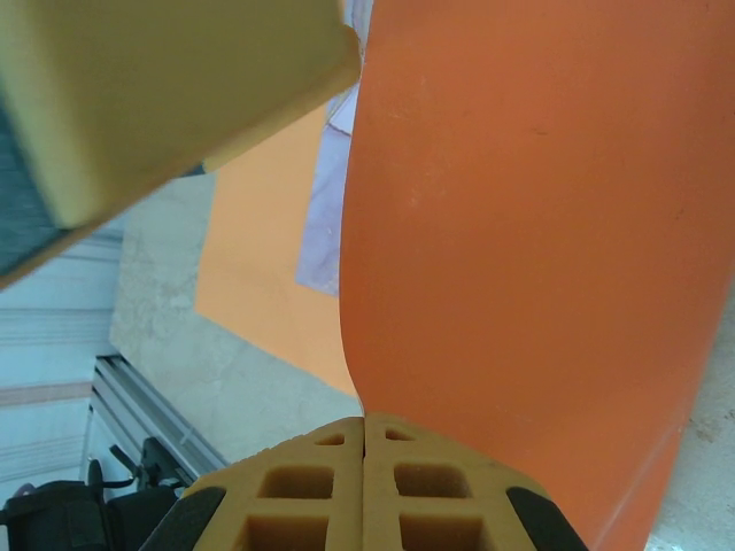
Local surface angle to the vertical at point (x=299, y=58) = 11 deg
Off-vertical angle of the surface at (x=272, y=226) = 90 deg
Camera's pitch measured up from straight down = 43 deg
